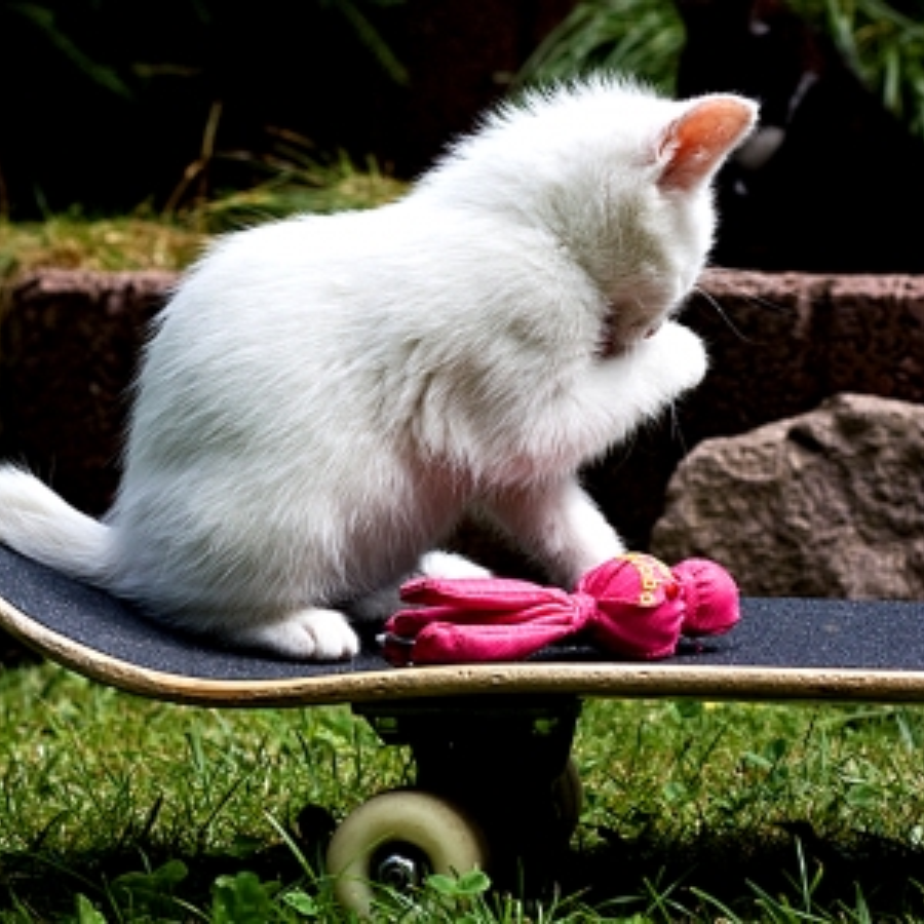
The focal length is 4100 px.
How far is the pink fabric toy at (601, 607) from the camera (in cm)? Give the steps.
Endpoints: (385, 623), (741, 612)
Physical size ≈ 13.2 cm
Apparent size = √((741 − 385)² + (623 − 612)²) = 356 px
Distance = focal length × physical size ÷ apparent size = 4100 × 13.2 ÷ 356 = 152.0 cm
